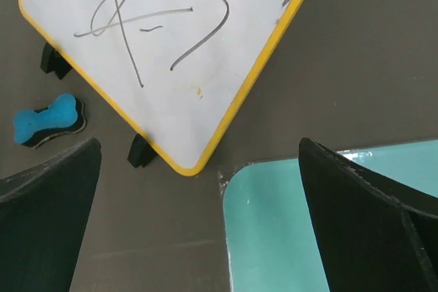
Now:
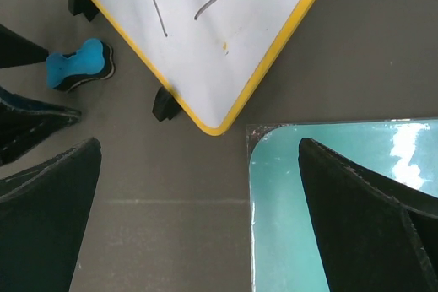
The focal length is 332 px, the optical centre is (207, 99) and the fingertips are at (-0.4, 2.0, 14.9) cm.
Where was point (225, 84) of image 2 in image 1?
[199, 125]
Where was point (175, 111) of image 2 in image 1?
[149, 158]
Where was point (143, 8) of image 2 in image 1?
[119, 62]
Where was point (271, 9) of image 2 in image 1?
[239, 58]
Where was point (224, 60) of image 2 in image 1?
[198, 104]
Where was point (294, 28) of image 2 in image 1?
[260, 70]
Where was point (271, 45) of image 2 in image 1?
[240, 88]
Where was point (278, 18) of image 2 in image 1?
[246, 64]
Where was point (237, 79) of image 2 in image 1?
[210, 120]
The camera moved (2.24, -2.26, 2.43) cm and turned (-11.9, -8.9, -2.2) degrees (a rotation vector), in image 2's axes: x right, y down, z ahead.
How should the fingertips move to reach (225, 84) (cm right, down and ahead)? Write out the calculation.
In image 1: (199, 125)
Lens distortion: small
With the camera's turn undone = (199, 125) rotated by (11.9, 8.9, 2.2) degrees = (251, 56)
Parallax in y = 56 - 84 = -28 px
Pixels from centre = 56 - 99 = -43 px
Depth = (focal length * move down - pixels from centre * move ahead) / parallax = (332 * (-2.26) - (-43) * 2.43) / (-28) = (-750.32 - (-104.49)) / (-28) = -645.83 / (-28) = 23.1 cm
Right of the camera = (x - centre x) * depth / focal length = (225 - 207) * 23.1 / 332 = 1.3 cm
Down from the camera = (y - centre y) * depth / focal length = (84 - 99) * 23.1 / 332 = -1.0 cm
Offset = (right, down, depth) - fingertips = (1.3, -1.0, 23.1) - (-0.4, 2.0, 14.9) = (1.7, -3.0, 8.2) cm
Between the fingers? no
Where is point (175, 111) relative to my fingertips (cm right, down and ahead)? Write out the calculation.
In image 1: (149, 158)
Lens distortion: small
With the camera's turn undone = (149, 158) rotated by (11.9, 8.9, 2.2) degrees = (201, 87)
Parallax in x = 201 - 175 = 26 px
Pixels from centre = 201 - 207 = -6 px
Depth = (focal length * move right - pixels from centre * move ahead) / parallax = (332 * 2.24 - (-6) * 2.43) / 26 = (743.68 - (-14.58)) / 26 = 758.26 / 26 = 29.2 cm
Right of the camera = (x - centre x) * depth / focal length = (175 - 207) * 29.2 / 332 = -2.8 cm
Down from the camera = (y - centre y) * depth / focal length = (111 - 99) * 29.2 / 332 = 1.1 cm
Offset = (right, down, depth) - fingertips = (-2.8, 1.1, 29.2) - (-0.4, 2.0, 14.9) = (-2.4, -0.9, 14.3) cm
Between the fingers? no
